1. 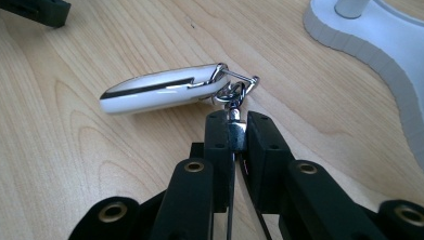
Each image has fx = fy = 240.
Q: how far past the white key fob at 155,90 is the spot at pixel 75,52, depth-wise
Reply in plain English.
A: The camera's distance to the spot at pixel 75,52 is greater than its distance to the white key fob at 155,90 by 4.9 centimeters.
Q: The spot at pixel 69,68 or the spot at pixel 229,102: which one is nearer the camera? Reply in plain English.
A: Weighing the spot at pixel 69,68 against the spot at pixel 229,102 for camera distance, the nearer is the spot at pixel 229,102.
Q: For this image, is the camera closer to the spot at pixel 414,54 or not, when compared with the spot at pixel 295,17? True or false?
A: true
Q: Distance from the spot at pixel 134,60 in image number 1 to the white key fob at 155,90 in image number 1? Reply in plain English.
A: Measured point to point, the white key fob at 155,90 in image number 1 and the spot at pixel 134,60 in image number 1 are 5.7 centimeters apart.
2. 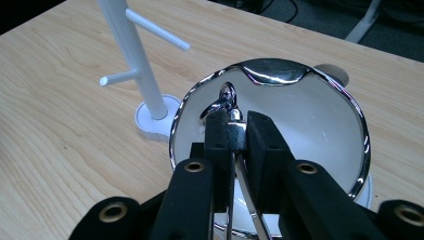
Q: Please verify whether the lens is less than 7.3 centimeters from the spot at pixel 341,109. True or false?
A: false
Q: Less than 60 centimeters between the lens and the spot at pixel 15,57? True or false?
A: true
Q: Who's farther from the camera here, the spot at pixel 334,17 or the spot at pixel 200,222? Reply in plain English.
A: From the camera's viewpoint, the farther of the spot at pixel 334,17 and the spot at pixel 200,222 is the spot at pixel 334,17.
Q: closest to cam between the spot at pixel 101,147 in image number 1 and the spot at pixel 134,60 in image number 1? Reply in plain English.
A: Of the spot at pixel 101,147 in image number 1 and the spot at pixel 134,60 in image number 1, the camera is closer to the spot at pixel 101,147 in image number 1.
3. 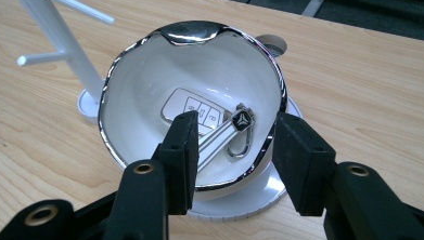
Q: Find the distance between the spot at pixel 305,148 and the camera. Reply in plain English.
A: From the viewpoint of this photo, the spot at pixel 305,148 is 7.4 centimeters away.
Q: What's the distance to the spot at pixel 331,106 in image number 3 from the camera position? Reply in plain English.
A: In camera coordinates, the spot at pixel 331,106 in image number 3 has a depth of 25.6 centimeters.
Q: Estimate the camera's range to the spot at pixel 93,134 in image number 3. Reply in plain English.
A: The distance from the camera to the spot at pixel 93,134 in image number 3 comes out to 26.4 centimeters.
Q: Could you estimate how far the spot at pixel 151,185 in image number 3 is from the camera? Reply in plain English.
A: The distance from the camera to the spot at pixel 151,185 in image number 3 comes out to 6.4 centimeters.
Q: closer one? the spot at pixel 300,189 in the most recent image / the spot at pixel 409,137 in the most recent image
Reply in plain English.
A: Between the spot at pixel 300,189 in the most recent image and the spot at pixel 409,137 in the most recent image, the lens is nearest to the spot at pixel 300,189 in the most recent image.
